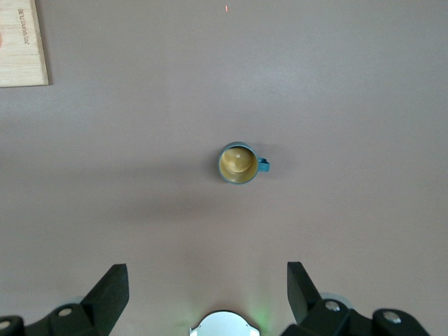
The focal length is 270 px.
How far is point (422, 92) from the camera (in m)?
0.592
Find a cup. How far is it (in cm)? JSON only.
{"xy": [240, 164], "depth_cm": 64.0}
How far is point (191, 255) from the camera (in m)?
0.698
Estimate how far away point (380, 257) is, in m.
0.675
